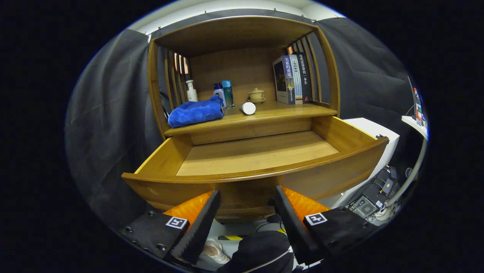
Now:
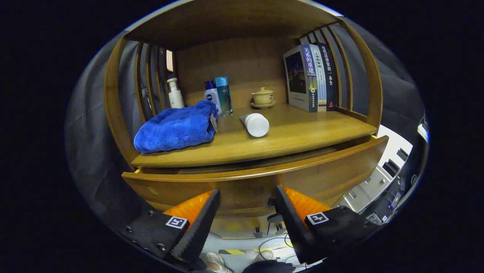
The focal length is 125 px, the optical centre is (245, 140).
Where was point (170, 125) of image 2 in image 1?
[196, 108]
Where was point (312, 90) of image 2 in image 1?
[290, 88]
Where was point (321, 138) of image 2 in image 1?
[287, 114]
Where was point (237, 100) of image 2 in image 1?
[237, 97]
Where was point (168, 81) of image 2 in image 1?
[187, 81]
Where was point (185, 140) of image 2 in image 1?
[207, 115]
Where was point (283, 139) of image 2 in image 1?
[264, 115]
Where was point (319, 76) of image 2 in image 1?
[295, 78]
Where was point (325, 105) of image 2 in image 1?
[301, 99]
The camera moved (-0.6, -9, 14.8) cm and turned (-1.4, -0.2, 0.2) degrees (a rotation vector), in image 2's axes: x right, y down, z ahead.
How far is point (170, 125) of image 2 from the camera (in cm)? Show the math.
In image 1: (196, 108)
Lens distortion: too large to triangulate
Depth ≈ 21.2 cm
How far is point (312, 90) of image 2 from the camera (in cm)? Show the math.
In image 1: (290, 88)
Lens distortion: too large to triangulate
Depth ≈ 29.3 cm
